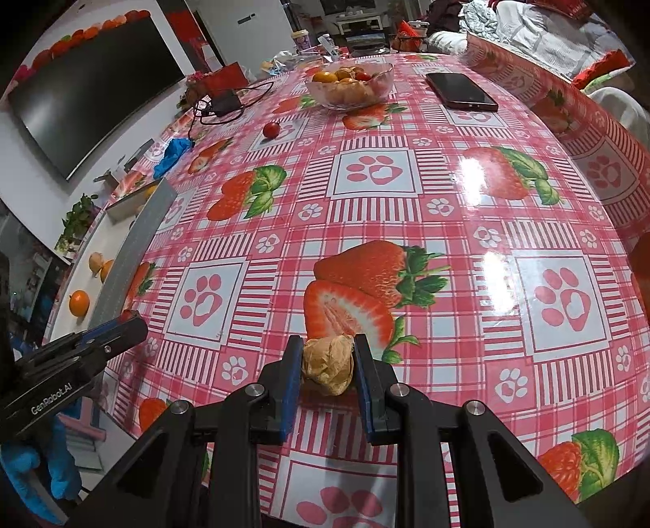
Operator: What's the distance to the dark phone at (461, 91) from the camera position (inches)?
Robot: 9.3
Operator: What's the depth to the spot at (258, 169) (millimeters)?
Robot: 249
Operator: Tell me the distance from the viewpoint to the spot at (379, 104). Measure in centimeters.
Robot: 26.8
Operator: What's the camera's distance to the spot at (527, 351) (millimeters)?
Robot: 97
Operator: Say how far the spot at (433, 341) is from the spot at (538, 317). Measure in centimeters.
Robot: 6.7
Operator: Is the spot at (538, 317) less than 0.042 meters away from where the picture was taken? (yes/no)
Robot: No.
